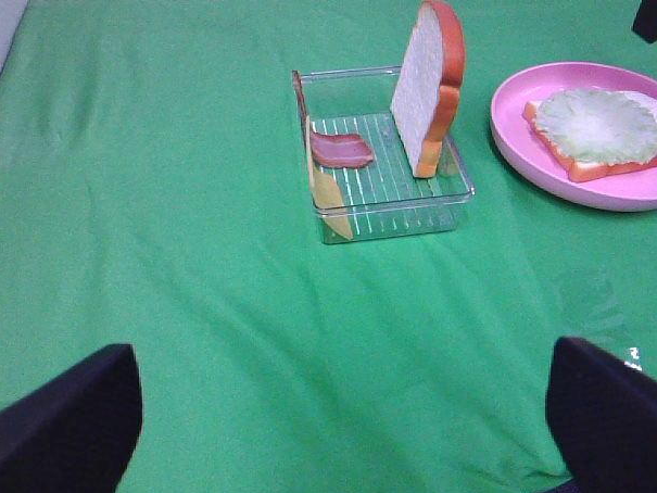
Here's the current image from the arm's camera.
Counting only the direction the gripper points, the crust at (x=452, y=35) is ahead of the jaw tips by 35.7 centimeters.
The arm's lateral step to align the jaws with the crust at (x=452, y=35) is 9.2 centimeters to the right.
